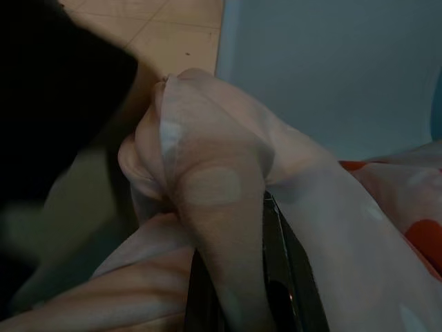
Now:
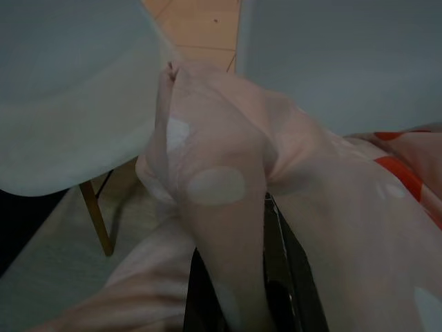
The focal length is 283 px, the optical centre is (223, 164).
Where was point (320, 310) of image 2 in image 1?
on the gripper
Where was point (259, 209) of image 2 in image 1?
on the gripper
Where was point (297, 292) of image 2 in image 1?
on the gripper
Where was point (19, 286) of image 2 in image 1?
out of view
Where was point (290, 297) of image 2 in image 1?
on the gripper
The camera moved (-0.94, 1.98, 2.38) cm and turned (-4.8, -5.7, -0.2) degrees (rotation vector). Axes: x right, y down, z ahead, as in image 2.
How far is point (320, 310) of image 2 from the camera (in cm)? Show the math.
In image 1: it moves with the camera, so can't triangulate
Depth by eye ≈ 6.1 cm
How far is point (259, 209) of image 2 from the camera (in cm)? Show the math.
In image 1: it moves with the camera, so can't triangulate
Depth by eye ≈ 6.9 cm
